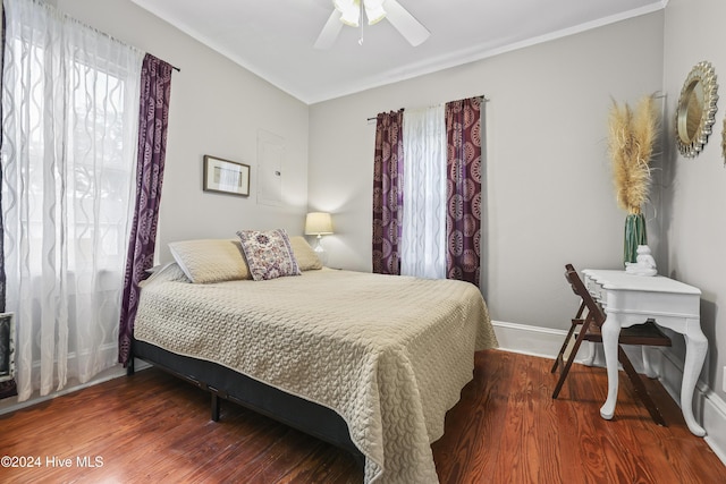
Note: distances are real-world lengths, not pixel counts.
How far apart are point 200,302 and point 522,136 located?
2.81 meters

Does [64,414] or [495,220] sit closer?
[64,414]

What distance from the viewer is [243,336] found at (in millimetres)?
1478

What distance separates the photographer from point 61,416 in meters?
1.69

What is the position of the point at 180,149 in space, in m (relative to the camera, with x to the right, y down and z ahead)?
(-1.51, -0.77, 2.58)

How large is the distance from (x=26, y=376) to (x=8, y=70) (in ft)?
5.49

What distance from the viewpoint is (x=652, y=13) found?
230cm

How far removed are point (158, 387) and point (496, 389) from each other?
87.9 inches

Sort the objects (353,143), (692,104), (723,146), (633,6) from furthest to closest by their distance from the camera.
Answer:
(353,143) → (633,6) → (692,104) → (723,146)

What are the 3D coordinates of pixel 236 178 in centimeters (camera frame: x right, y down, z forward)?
(-123, -62, 304)

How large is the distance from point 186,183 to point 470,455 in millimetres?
2748

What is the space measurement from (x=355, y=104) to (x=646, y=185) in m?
2.79

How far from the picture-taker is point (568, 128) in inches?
101

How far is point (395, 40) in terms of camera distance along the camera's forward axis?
2.73 m

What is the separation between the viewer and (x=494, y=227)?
285cm

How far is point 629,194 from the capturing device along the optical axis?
209cm

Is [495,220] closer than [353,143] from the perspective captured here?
Yes

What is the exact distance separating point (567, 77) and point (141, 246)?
3573mm

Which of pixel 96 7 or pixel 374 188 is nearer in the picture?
pixel 96 7

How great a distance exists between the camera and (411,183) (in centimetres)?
321

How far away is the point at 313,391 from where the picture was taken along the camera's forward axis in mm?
1245

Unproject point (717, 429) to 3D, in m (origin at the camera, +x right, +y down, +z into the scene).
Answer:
(1.66, 0.88, 1.46)

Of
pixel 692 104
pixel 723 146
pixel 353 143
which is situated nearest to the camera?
pixel 723 146
